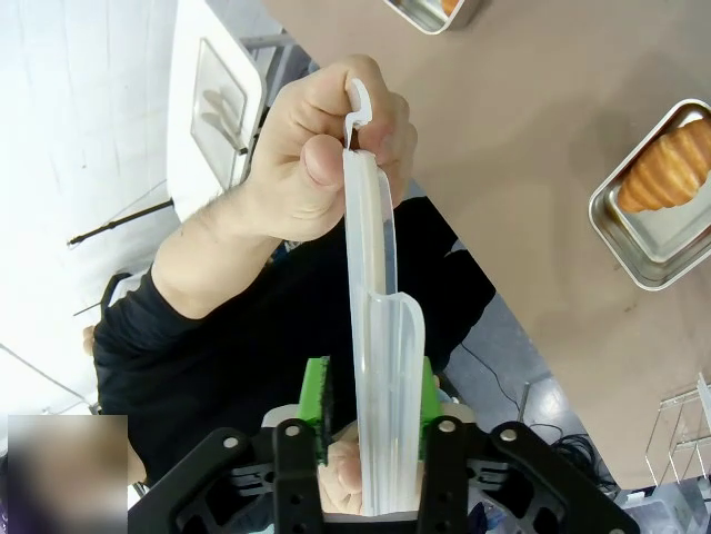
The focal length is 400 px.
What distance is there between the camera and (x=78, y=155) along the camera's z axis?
1.801 m

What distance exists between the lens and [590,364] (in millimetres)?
495

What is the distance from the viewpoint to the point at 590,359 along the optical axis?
494 millimetres

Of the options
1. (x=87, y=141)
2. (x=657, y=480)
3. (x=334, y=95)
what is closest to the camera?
(x=334, y=95)

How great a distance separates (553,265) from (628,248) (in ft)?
0.403

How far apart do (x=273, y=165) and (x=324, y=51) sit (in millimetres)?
528

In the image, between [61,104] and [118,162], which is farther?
[118,162]

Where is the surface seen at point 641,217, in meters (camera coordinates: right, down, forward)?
(0.322, -0.056, 0.371)

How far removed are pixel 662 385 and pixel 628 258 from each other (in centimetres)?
20.6

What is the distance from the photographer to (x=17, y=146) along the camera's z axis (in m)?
1.454

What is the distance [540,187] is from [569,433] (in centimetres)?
170.4

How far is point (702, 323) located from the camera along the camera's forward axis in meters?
0.343

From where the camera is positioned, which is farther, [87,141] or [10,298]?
[10,298]

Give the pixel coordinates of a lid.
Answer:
[373,257]

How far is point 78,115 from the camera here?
1609 millimetres

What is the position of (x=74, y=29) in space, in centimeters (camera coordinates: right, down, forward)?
(-123.6, -104.7, 122.9)

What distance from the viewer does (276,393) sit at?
557 millimetres

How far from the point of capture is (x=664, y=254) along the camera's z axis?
0.362 m
